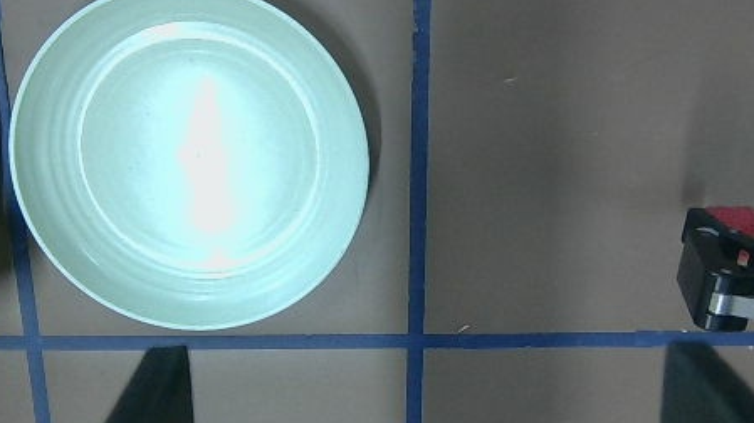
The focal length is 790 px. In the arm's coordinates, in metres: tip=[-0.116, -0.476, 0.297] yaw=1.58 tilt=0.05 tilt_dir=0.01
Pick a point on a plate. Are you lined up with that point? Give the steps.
Plate: at (190, 136)
Going straight down, the gripper lands at: (401, 104)
Offset right in the image ≈ -0.120 m
Offset up in the image ≈ -0.015 m
Image right, in the arm's axes = (cos(yaw), sin(yaw)) = (cos(1.58), sin(1.58)) = (-0.009, 1.000)
Image up, in the arm's axes = (-sin(yaw), cos(yaw)) = (-1.000, -0.009)
Move = offset right × image right + offset up × image up = -0.120 × (-0.009, 1.000) + (-0.015) × (-1.000, -0.009) = (0.016, -0.120) m
Goal = tip + move = (-0.116, -0.476) + (0.016, -0.120) = (-0.100, -0.596) m
Distance to move = √(0.016² + (-0.120)²) = 0.121 m
Lined up (within 0.02 m)? 0.121 ≥ 0.02, so no
